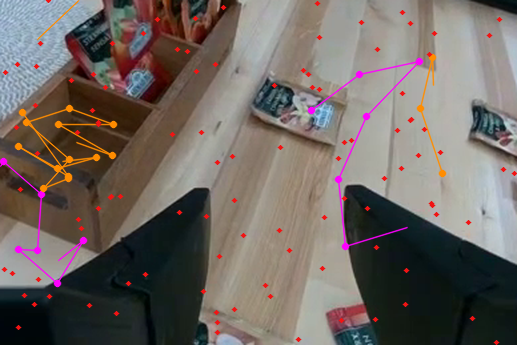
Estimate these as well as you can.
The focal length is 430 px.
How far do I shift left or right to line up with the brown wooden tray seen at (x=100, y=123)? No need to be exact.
left by 11cm

